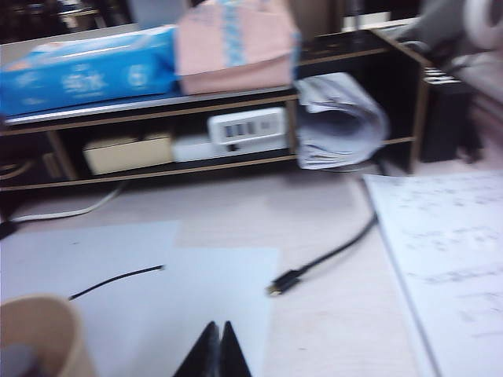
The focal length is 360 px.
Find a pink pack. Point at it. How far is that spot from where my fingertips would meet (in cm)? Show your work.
Where the fingertips would meet: at (222, 326), depth ≈ 9.6 cm
Pink pack: at (236, 45), depth ≈ 32.7 cm
Ahead = object depth - fingertip depth = 32.7 - 9.6 = 23.1 cm
Right of the fingertips ≈ -0.9 cm
Down from the fingertips ≈ -16.7 cm
Straight-line distance = √(ahead² + right² + down²) = √(23.1² + (-0.9)² + (-16.7)²) = 28.5 cm
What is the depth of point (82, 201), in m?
0.439
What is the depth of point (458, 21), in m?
0.507
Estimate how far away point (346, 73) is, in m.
0.442
